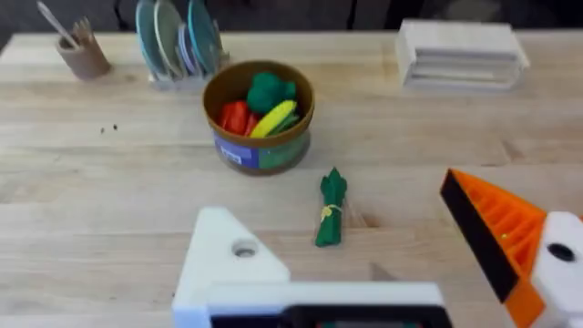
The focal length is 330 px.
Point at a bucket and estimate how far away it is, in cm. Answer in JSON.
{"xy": [260, 156], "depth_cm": 40.7}
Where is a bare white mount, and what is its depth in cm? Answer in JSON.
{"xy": [466, 55], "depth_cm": 53.8}
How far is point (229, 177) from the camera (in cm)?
46.0
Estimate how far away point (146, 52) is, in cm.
48.3
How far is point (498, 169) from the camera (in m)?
0.471
